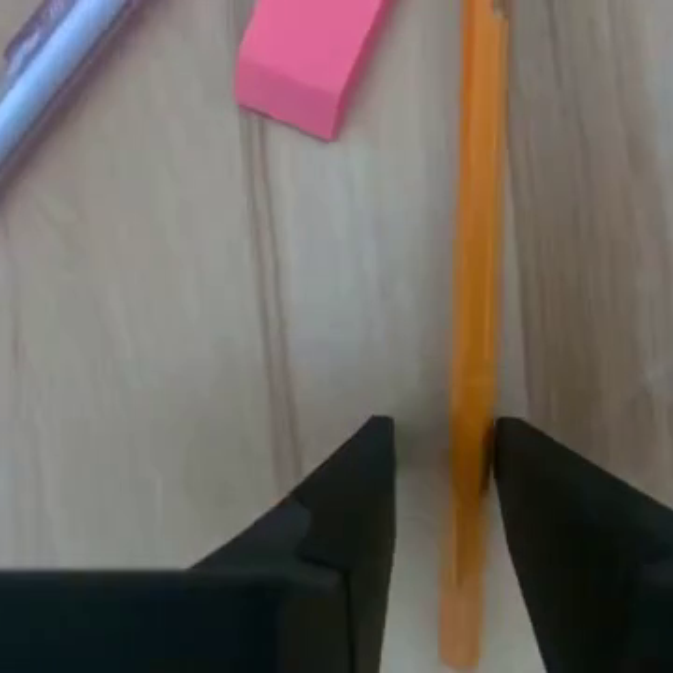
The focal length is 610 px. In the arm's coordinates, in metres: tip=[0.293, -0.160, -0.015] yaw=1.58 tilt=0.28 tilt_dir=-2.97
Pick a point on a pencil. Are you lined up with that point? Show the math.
Pencil: pixel (475, 281)
Where the gripper would land: (449, 447)
Offset right in the image ≈ 0.004 m
Offset up in the image ≈ 0.030 m
Image right, in the arm's axes = (cos(yaw), sin(yaw)) = (cos(1.58), sin(1.58)) = (-0.009, 1.000)
Image up, in the arm's axes = (-sin(yaw), cos(yaw)) = (-1.000, -0.009)
Move = offset right × image right + offset up × image up = 0.004 × (-0.009, 1.000) + 0.030 × (-1.000, -0.009) = (-0.030, 0.004) m
New position = tip + move = (0.293, -0.160) + (-0.030, 0.004) = (0.263, -0.156) m
Distance to move = √((-0.030)² + 0.004²) = 0.030 m
Lined up (within 0.02 m)? 0.030 ≥ 0.02, so no
